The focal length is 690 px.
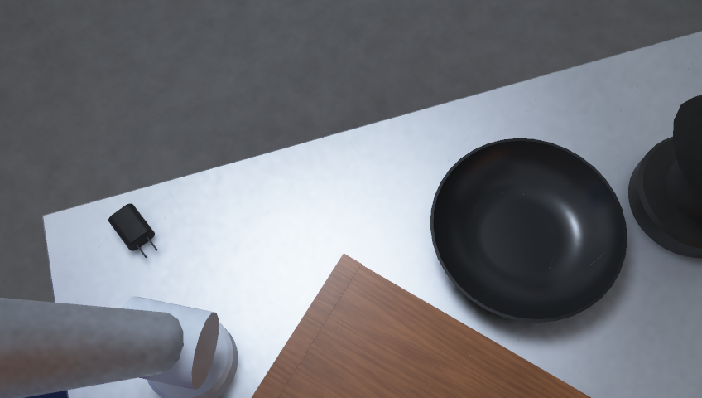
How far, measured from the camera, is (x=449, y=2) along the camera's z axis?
6.068 feet

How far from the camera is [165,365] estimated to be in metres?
0.517

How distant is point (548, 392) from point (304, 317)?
168mm

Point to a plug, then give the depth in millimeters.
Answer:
(132, 227), 704 millimeters

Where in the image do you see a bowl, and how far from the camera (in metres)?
[528, 230], 0.709 metres

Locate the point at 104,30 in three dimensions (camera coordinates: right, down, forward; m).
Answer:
(-0.657, -0.449, 1.844)

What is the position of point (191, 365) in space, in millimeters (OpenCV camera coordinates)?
(-124, 129, 539)

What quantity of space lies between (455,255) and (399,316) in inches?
9.09

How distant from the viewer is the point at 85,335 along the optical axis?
0.373m

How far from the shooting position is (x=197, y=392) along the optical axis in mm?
627

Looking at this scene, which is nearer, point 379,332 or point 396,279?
point 379,332

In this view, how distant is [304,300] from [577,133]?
34.6 centimetres

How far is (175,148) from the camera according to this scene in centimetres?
170.7

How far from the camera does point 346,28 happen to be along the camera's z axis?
1.826 meters

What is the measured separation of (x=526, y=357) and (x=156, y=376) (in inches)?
13.56

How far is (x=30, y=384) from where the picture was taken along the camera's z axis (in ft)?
1.072

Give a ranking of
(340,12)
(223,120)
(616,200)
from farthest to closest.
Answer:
(340,12), (223,120), (616,200)

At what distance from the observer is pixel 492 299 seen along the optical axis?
0.666m
